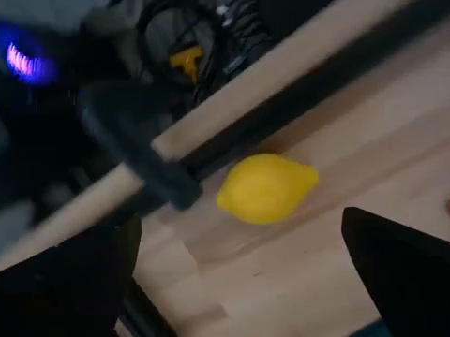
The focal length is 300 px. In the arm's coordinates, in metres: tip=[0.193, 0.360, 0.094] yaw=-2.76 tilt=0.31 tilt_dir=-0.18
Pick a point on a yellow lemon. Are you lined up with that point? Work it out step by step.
Yellow lemon: at (267, 187)
Spot straight below the gripper: (265, 183)
Gap right in the image ~ 0.001 m
Gap up in the image ~ -0.003 m
Image right, in the arm's axes = (cos(yaw), sin(yaw)) = (cos(-2.76), sin(-2.76)) = (-0.928, -0.372)
Image up, in the arm's axes = (-sin(yaw), cos(yaw)) = (0.372, -0.928)
Move = gap right * image right + gap up * image up = 0.001 * (-0.928, -0.372) + (-0.003) * (0.372, -0.928) = (-0.002, 0.002) m
New position = tip + move = (0.193, 0.360) + (-0.002, 0.002) = (0.191, 0.362) m
Distance to move = sqrt((-0.002)**2 + 0.002**2) = 0.003 m
Lined up (within 0.02 m)? 0.003 < 0.02, so yes
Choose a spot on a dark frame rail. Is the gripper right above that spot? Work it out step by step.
Dark frame rail: at (307, 94)
Spot straight below the gripper: (265, 183)
Gap right in the image ~ 0.021 m
Gap up in the image ~ 0.051 m
Image right, in the arm's axes = (cos(yaw), sin(yaw)) = (cos(-2.76), sin(-2.76)) = (-0.928, -0.372)
Image up, in the arm's axes = (-sin(yaw), cos(yaw)) = (0.372, -0.928)
Move = gap right * image right + gap up * image up = 0.021 * (-0.928, -0.372) + 0.051 * (0.372, -0.928) = (-0.001, -0.055) m
New position = tip + move = (0.193, 0.360) + (-0.001, -0.055) = (0.192, 0.305) m
Distance to move = sqrt((-0.001)**2 + (-0.055)**2) = 0.055 m
Lined up (within 0.02 m)? 0.055 >= 0.02, so no
